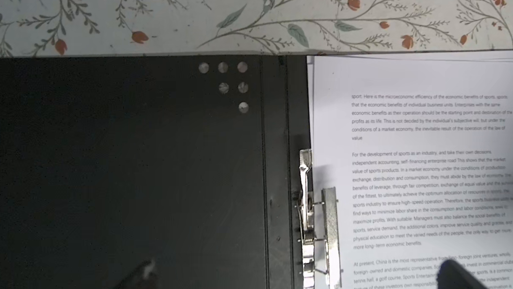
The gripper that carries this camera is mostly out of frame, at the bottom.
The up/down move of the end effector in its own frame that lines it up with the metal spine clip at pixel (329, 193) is 55 mm down.
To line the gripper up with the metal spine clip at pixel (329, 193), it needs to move 26 mm right.
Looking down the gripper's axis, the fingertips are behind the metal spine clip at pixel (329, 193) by 102 mm.
